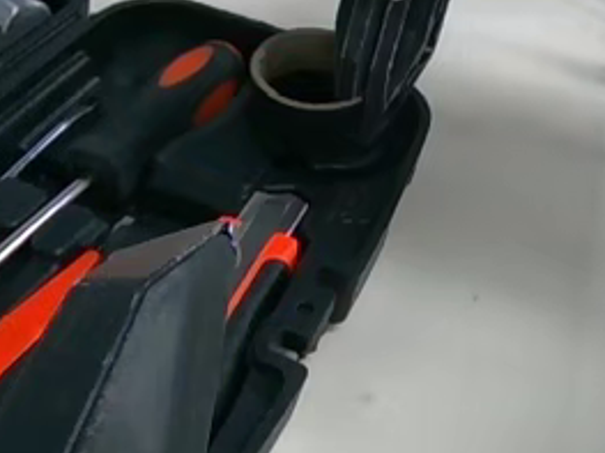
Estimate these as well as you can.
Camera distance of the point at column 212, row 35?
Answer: Roughly 36.3 cm from the viewpoint.
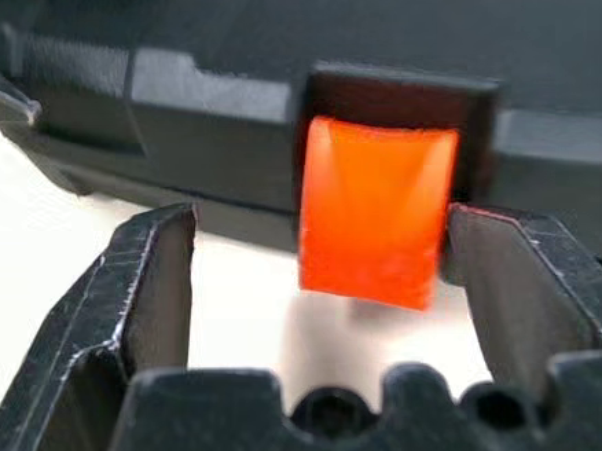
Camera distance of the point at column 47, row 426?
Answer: Roughly 5.7 cm from the viewpoint.
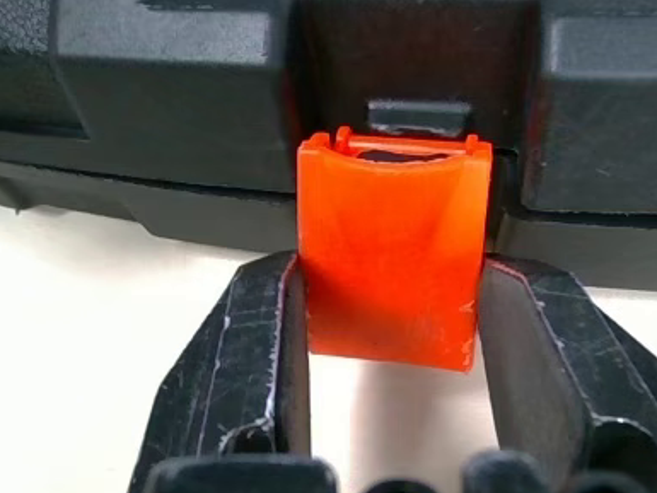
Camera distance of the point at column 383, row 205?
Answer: Roughly 10.7 cm from the viewpoint.
